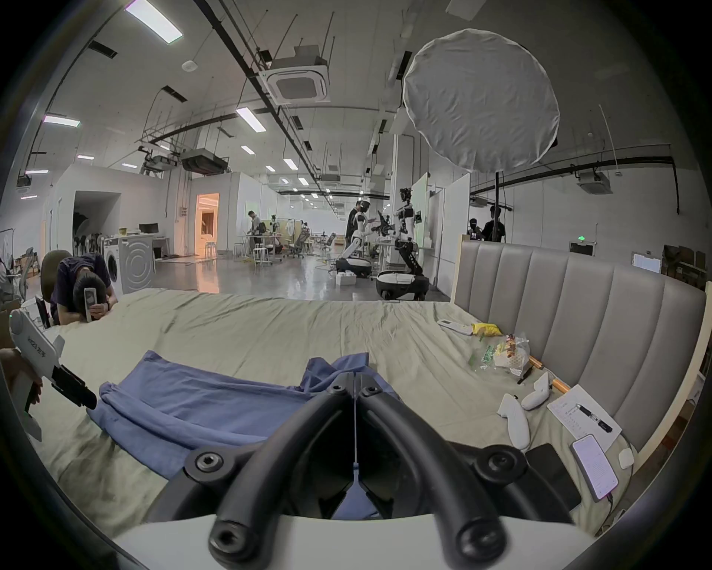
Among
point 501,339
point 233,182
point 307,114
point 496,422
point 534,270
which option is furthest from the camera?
point 233,182

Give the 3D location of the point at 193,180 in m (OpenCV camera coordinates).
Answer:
(-5.921, -3.824, 5.547)

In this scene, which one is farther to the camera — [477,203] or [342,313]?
[477,203]

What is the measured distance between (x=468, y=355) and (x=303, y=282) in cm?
337.2

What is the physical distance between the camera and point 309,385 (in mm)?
391

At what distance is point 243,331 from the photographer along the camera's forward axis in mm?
625

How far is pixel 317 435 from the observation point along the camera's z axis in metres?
0.06

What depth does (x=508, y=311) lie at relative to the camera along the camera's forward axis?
0.64 m

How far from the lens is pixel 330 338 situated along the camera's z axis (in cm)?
65.1

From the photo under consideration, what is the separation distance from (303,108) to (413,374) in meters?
7.50

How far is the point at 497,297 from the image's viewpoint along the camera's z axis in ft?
2.34

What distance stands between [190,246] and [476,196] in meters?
12.16

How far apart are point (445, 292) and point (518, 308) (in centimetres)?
256.5

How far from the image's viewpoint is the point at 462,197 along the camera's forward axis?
242.8 centimetres

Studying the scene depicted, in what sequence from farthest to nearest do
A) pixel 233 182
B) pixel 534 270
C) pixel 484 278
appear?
pixel 233 182 > pixel 484 278 > pixel 534 270

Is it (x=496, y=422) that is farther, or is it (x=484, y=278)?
(x=484, y=278)

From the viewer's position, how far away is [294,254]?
6.58m

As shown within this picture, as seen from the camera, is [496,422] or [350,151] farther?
[350,151]

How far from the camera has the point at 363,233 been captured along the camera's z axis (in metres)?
3.99

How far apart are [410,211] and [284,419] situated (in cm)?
260.9

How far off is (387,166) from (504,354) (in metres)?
7.45

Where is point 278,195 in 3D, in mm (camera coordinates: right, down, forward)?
(-2826, -3284, 6878)

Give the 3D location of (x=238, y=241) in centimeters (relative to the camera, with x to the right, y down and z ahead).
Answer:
(-394.3, -146.5, 627.8)
